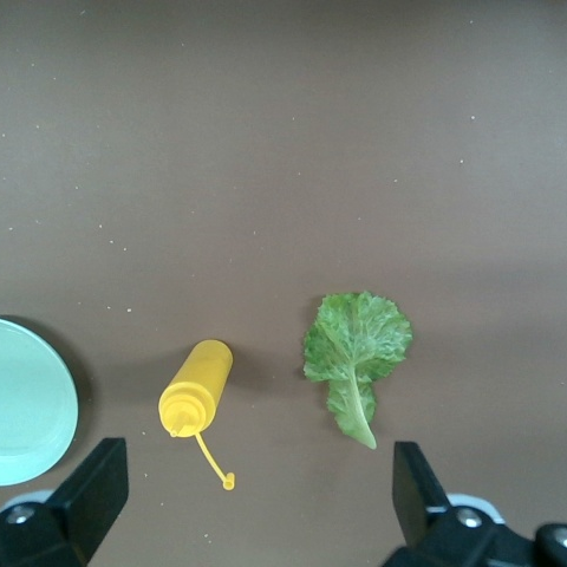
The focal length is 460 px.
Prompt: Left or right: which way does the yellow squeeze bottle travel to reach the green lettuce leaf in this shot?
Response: Right

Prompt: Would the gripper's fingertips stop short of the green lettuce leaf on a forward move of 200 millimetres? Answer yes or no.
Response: Yes

